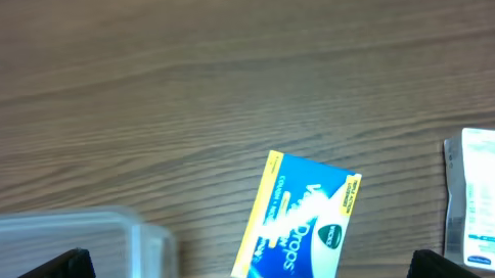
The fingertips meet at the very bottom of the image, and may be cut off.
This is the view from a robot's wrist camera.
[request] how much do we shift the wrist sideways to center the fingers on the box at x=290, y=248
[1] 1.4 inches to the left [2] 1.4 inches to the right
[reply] 2
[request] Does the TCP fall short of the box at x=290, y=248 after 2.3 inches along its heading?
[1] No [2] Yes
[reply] 2
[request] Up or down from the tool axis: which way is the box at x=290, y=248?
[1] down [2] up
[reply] 1
